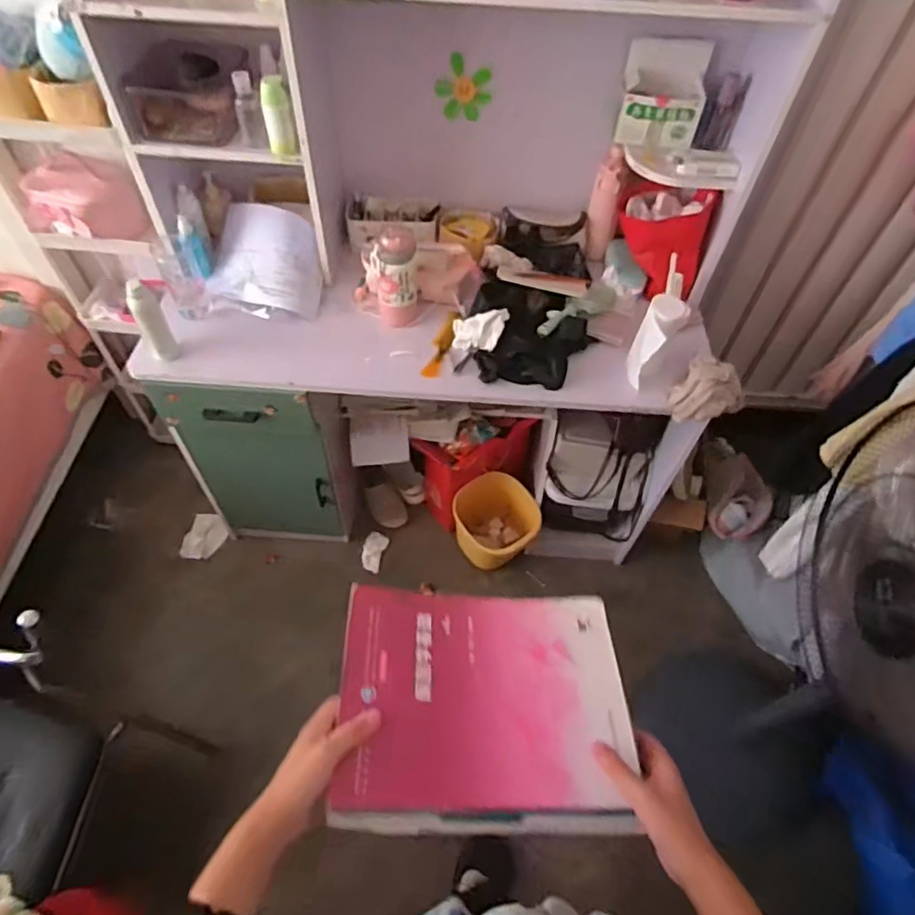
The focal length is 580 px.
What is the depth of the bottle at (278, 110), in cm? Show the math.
Opposite edges: (269, 74), (287, 156)
Physical span ≈ 15.1 cm
Span in the image = √((287 − 269)² + (156 − 74)²) = 84 px
Distance from the camera = focal length × physical span / span in the image = 580 × 15.1 / 84 = 104.3 cm
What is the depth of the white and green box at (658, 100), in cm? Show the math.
Opposite edges: (674, 38), (655, 148)
Physical span ≈ 21.1 cm
Span in the image = √((674 − 655)² + (148 − 38)²) = 112 px
Distance from the camera = focal length × physical span / span in the image = 580 × 21.1 / 112 = 109.3 cm
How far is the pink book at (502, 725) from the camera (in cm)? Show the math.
Opposite edges: (340, 713), (630, 713)
Physical span ≈ 28.0 cm
Span in the image = 630 − 340 = 290 px
Distance from the camera = focal length × physical span / span in the image = 580 × 28.0 / 290 = 56.0 cm
